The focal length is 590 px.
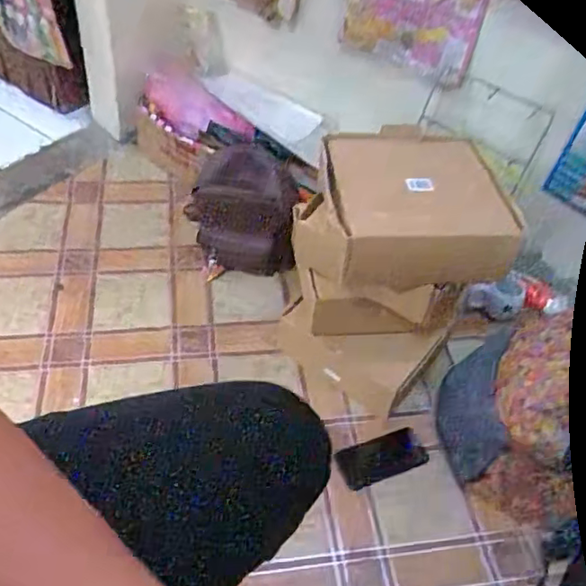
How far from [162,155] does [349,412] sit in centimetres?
79.6

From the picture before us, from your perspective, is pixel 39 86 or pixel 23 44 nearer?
pixel 23 44

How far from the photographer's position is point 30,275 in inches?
50.59

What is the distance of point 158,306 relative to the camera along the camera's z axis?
1294 millimetres

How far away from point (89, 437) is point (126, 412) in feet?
0.108

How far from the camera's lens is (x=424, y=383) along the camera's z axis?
1.091 metres

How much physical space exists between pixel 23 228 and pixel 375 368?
0.865 meters

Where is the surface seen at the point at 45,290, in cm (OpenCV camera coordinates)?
(-53.1, -0.5, 127.0)

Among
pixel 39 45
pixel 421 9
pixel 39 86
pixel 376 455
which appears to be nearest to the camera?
pixel 376 455

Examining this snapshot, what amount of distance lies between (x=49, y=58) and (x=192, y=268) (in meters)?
0.852

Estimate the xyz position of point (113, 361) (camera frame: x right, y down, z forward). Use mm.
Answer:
(-347, 133, 1148)

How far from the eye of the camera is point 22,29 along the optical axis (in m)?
1.612

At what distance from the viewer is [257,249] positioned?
4.382 feet

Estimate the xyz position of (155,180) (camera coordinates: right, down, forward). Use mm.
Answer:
(-344, -281, 1476)

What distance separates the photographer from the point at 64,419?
18.10 inches

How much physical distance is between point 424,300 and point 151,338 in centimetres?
54.5

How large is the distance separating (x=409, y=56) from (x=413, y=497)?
2.694 feet

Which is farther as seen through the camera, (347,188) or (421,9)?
(421,9)

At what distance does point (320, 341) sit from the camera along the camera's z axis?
1.134 m

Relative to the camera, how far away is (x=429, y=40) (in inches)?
43.26

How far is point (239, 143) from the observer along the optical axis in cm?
142.6

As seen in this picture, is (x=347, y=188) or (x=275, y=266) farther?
(x=275, y=266)

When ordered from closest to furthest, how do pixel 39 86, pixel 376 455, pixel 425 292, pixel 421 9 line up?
1. pixel 425 292
2. pixel 376 455
3. pixel 421 9
4. pixel 39 86
